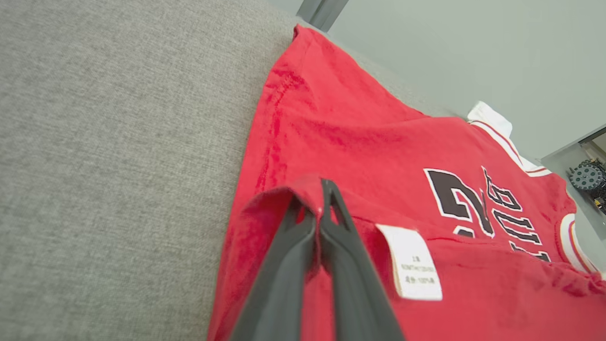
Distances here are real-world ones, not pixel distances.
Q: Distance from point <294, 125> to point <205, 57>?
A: 0.067m.
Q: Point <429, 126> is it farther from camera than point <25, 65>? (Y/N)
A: Y.
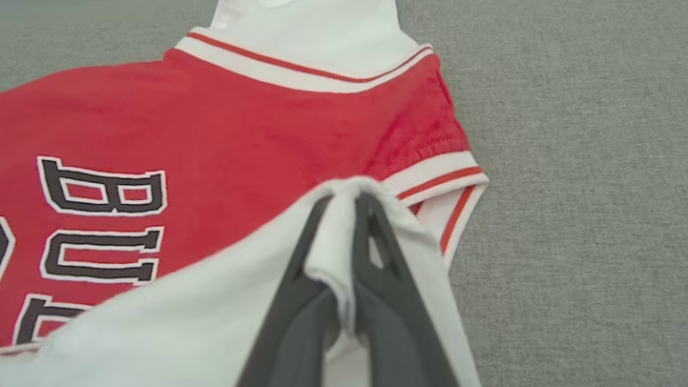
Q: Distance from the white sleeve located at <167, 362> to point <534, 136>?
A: 0.199m.
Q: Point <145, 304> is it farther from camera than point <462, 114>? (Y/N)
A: N.
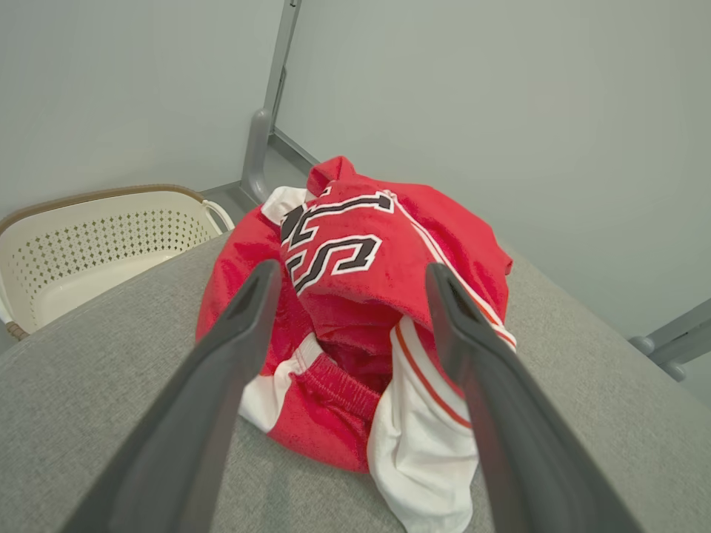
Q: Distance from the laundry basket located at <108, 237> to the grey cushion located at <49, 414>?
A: 0.482m.
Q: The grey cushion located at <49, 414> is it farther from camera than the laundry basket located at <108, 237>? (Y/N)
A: N.
